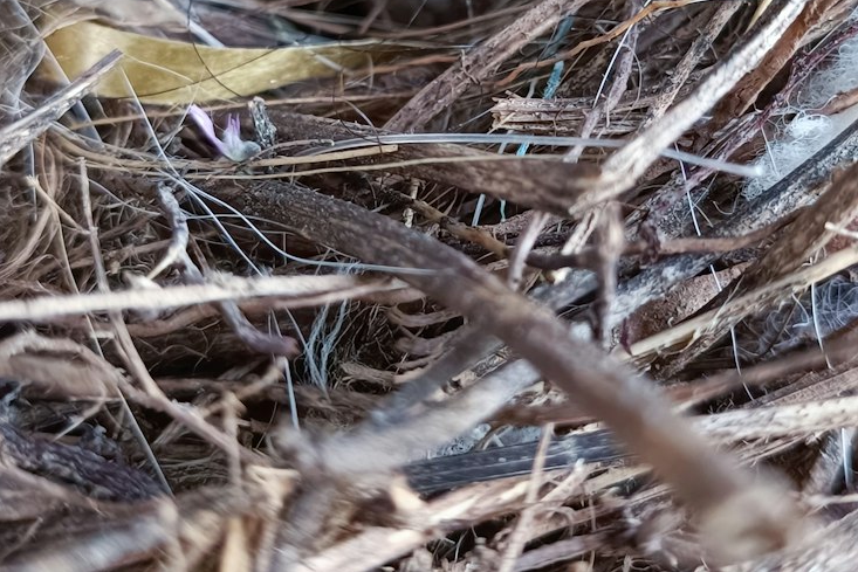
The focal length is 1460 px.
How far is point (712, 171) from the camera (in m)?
0.088
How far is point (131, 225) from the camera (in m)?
0.096
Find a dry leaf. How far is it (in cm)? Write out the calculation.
Pixel: (197, 62)
Edge pixels: (46, 59), (388, 54)
Apparent span = sqrt((388 - 46)**2 + (59 - 54)**2) = 342 px
Actual span ~ 2.7 cm
Distance from the camera = focal length * actual span / apparent span = 1460 * 2.7 / 342 = 11.5 cm
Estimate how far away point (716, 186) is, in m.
0.089
